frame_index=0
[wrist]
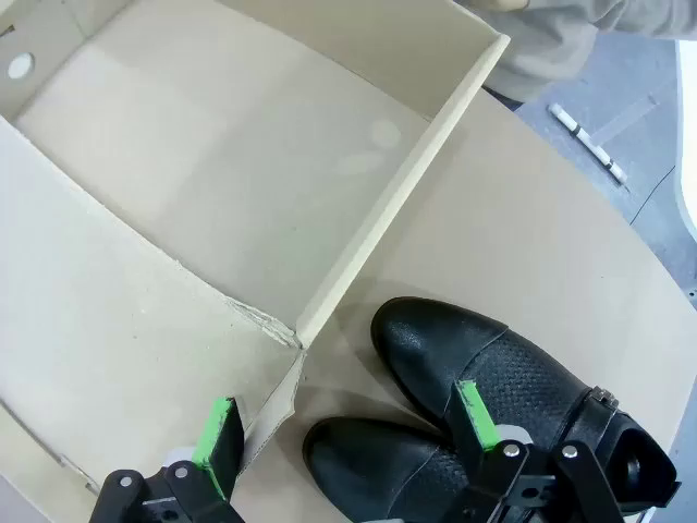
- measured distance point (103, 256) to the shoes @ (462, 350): 25cm
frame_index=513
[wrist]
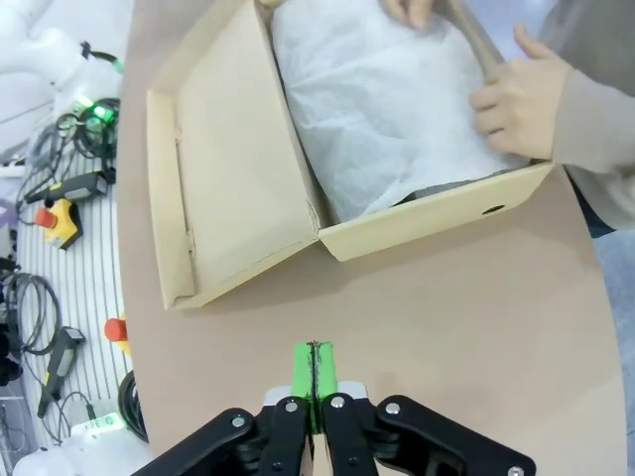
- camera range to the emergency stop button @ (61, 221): 62cm
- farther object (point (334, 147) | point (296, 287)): Point (296, 287)
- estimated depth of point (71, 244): 67cm
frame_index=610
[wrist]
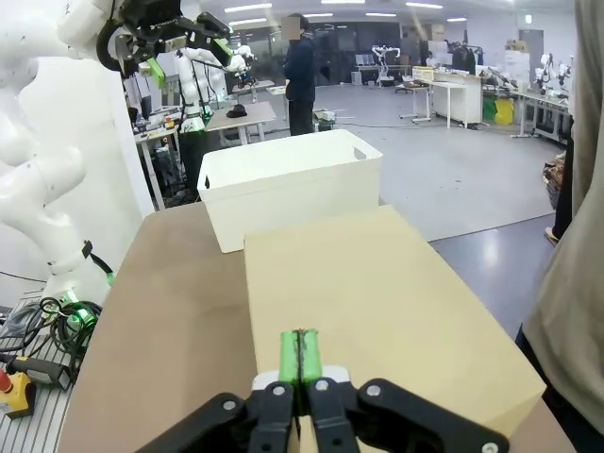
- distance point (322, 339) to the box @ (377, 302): 7cm
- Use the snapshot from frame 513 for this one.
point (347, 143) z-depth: 32cm
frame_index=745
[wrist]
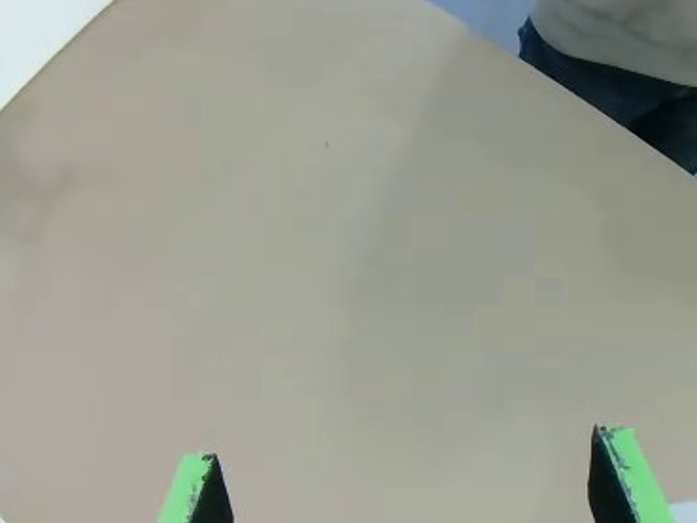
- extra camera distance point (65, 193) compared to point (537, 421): 10cm
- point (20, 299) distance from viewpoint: 55cm
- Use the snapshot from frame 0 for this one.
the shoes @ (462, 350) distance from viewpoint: 23cm
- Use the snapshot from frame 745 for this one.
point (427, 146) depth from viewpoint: 57cm
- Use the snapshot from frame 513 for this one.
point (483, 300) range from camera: 35cm
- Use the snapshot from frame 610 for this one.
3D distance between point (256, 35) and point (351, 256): 574cm
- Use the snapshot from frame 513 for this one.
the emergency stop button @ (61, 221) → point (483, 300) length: 77cm
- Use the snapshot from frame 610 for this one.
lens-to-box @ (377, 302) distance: 32cm
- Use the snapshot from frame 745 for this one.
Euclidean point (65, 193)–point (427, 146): 33cm
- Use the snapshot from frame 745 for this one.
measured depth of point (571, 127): 57cm
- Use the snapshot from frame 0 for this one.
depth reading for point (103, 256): 24cm
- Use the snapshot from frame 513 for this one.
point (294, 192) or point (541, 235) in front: Point (294, 192)
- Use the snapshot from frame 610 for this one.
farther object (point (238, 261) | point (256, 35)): Point (256, 35)
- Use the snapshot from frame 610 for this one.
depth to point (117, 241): 170cm
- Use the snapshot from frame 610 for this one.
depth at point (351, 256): 39cm
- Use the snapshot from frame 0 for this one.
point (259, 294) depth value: 26cm
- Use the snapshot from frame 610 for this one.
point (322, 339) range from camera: 29cm
